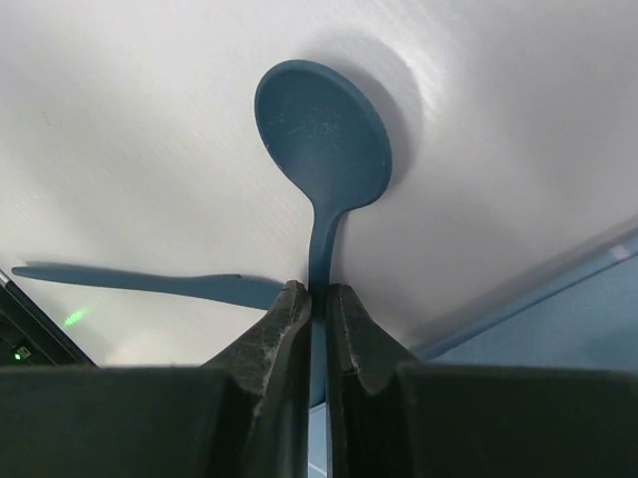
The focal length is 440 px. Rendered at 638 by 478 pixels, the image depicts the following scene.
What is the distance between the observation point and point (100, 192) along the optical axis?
0.18m

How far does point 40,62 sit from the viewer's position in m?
0.16

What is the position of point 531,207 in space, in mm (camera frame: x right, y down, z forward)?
(53, -8, 106)

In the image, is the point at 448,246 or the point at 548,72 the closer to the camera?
the point at 548,72

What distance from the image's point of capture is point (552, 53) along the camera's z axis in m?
0.09

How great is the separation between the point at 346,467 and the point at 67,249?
201mm

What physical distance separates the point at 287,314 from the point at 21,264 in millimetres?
211

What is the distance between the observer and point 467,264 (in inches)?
4.77

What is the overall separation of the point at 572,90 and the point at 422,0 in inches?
1.50

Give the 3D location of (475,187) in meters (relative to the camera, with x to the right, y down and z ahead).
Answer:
(0.040, -0.013, 0.110)

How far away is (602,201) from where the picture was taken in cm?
9.8

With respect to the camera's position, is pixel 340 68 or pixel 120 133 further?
pixel 120 133

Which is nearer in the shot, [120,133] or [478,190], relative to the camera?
[478,190]

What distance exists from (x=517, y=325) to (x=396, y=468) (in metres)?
0.10

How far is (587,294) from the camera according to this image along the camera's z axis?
109mm

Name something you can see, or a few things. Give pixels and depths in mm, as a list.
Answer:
- dark blue spoon (322, 133): 108 mm

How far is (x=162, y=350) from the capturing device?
8.68 inches

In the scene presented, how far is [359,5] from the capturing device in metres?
0.10
